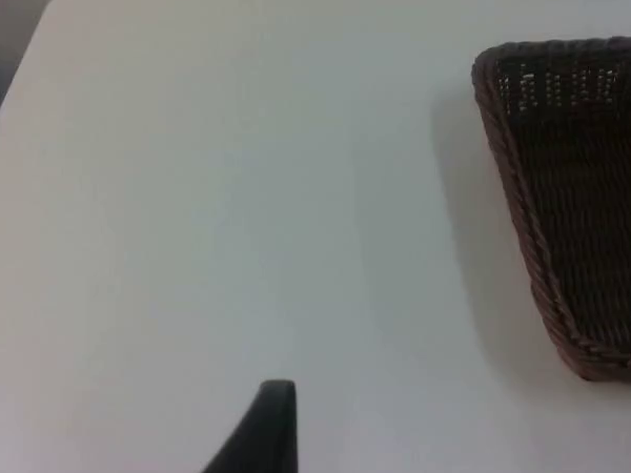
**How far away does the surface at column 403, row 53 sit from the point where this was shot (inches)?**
25.0 inches

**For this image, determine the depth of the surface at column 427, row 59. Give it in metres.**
0.628 metres

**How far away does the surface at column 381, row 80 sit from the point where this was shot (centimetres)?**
61.1 centimetres

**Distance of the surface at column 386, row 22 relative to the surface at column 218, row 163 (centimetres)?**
25.1 centimetres

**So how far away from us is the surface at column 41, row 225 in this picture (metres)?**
0.514 metres

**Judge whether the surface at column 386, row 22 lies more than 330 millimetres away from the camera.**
Yes

